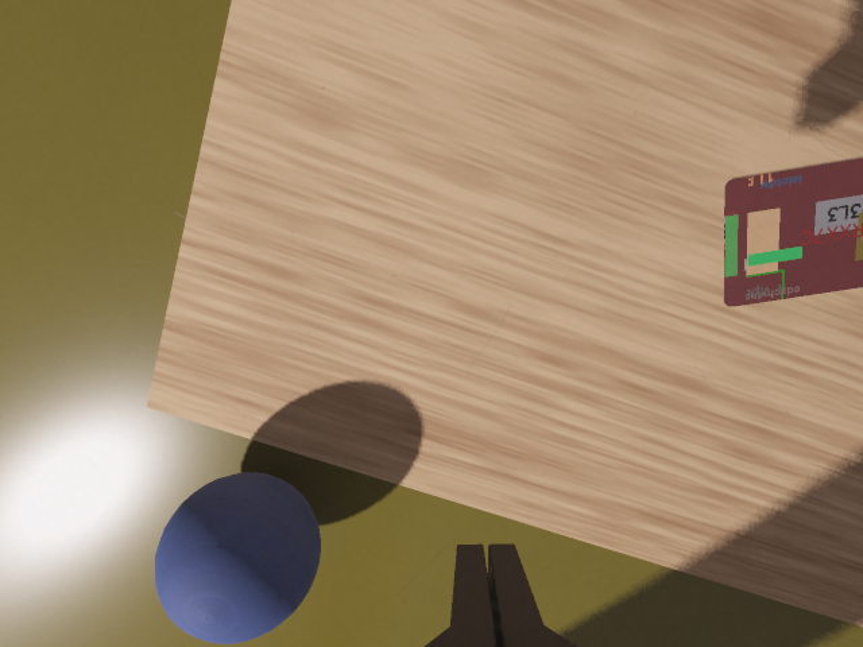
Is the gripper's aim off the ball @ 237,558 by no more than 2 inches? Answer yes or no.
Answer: No
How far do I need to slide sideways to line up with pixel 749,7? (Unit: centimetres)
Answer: Right 10.6 centimetres
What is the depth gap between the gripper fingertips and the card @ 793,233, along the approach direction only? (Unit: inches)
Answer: About 5.0 inches
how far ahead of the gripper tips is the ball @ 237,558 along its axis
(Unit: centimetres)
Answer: About 7.0 centimetres
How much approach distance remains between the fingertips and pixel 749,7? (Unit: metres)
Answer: About 0.128 metres
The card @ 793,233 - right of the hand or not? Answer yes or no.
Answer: Yes
